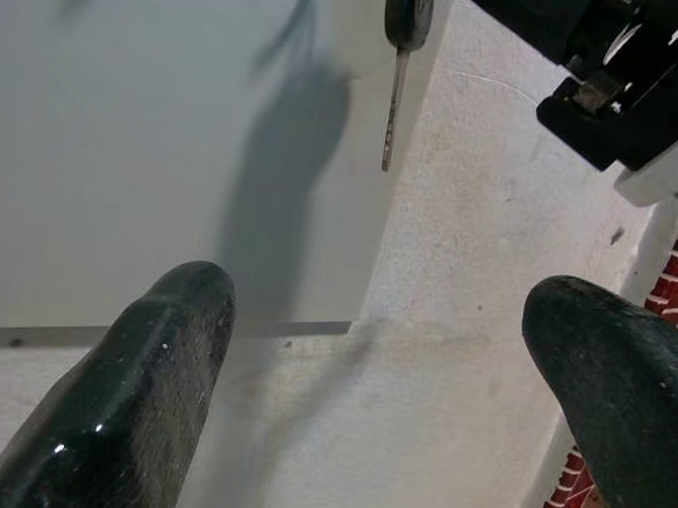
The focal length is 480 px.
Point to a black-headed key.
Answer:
(399, 76)

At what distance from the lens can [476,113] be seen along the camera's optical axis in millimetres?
250

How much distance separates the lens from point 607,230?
0.357 meters

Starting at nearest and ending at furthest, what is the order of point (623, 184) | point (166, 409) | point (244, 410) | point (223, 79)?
point (166, 409) → point (623, 184) → point (223, 79) → point (244, 410)

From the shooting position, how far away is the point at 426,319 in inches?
11.65

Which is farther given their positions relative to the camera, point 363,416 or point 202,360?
point 363,416

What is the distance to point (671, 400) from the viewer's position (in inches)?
2.42

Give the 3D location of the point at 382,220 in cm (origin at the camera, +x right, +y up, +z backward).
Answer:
(2.2, 1.8, -24.6)

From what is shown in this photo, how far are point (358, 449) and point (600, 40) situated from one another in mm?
273

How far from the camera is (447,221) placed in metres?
0.271

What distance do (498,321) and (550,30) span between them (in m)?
0.240

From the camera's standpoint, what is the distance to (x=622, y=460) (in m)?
0.071

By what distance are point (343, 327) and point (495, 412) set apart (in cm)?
18.8

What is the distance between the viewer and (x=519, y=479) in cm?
44.3

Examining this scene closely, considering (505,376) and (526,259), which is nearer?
(526,259)

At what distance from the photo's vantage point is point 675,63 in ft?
0.381

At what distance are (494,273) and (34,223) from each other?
0.835 feet

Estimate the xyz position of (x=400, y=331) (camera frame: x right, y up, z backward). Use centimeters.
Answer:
(3.8, -4.7, -29.0)
